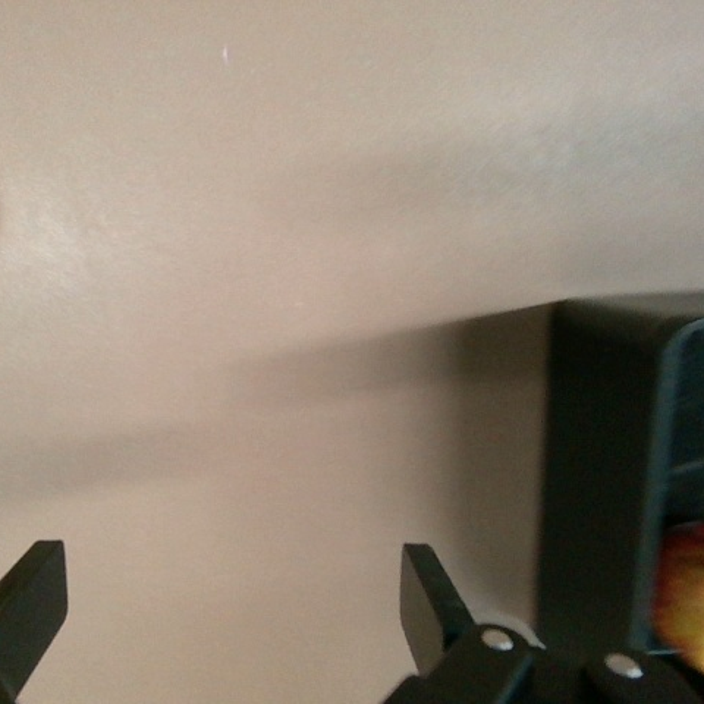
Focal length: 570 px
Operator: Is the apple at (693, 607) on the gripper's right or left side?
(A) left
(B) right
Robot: B
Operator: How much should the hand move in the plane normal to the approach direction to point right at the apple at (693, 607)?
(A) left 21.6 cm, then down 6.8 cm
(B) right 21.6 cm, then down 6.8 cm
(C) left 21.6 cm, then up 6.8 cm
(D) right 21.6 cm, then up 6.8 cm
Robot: B
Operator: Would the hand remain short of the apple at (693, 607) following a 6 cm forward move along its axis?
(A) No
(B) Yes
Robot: B
